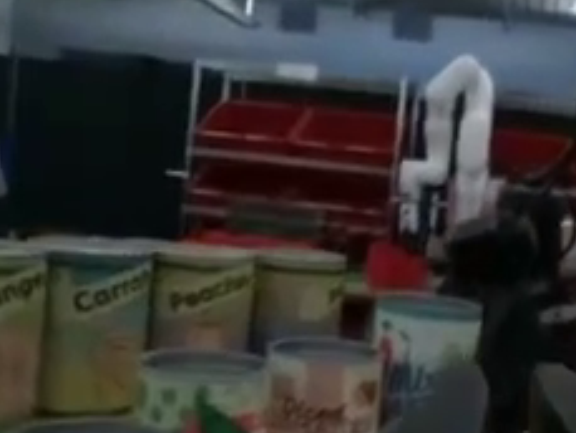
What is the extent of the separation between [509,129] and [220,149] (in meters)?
1.334

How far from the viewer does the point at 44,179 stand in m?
4.033

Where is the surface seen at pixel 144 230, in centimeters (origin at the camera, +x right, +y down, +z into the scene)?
(-62.7, 6.9, 390.7)

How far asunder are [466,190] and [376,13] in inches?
85.26

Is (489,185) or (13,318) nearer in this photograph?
(13,318)

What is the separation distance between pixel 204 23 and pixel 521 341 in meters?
4.114

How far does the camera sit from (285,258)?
1.731 feet

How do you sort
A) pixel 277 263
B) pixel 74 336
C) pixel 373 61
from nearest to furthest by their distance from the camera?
pixel 74 336, pixel 277 263, pixel 373 61

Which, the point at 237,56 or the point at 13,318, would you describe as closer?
the point at 13,318

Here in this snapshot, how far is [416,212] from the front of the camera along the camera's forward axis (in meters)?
2.540

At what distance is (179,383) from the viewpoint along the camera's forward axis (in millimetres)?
367

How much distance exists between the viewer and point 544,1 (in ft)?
13.884

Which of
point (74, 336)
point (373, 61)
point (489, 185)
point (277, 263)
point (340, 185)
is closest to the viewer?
point (74, 336)

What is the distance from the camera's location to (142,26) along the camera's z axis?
454.4 cm

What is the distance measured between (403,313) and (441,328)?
2.3cm

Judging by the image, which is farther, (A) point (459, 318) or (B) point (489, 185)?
(B) point (489, 185)

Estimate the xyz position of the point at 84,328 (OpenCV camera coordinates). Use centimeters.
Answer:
(-10.4, 5.9, 45.2)

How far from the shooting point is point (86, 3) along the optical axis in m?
4.601

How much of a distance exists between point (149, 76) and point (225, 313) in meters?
3.713

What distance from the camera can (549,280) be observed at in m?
0.679

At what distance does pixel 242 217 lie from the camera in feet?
11.632

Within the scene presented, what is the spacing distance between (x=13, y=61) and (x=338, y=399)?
4.067m

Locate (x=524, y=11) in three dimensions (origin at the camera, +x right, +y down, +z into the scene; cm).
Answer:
(126.9, -110.3, 427.5)
